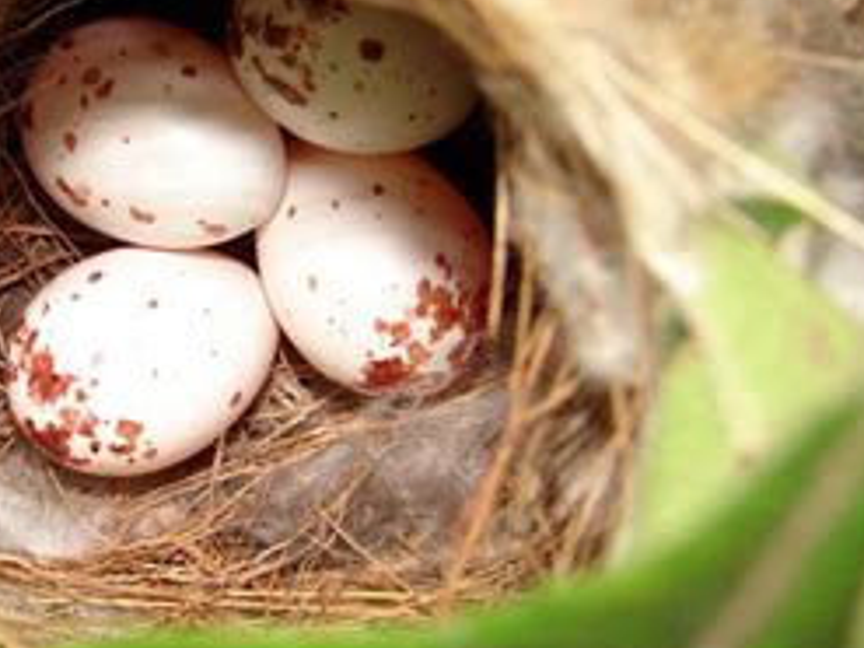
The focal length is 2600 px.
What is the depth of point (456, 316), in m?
0.14
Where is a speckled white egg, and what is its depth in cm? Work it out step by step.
Position in the image: (138, 359)
Edges: (12, 411), (267, 306)
Size in the image = √((267 - 12)² + (411 - 306)²) = 276 px
Actual size ≈ 1.5 cm
Distance from the camera = focal length × actual size / size in the image = 2600 × 1.5 / 276 = 14.1 cm
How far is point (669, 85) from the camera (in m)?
0.11
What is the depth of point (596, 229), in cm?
11.7
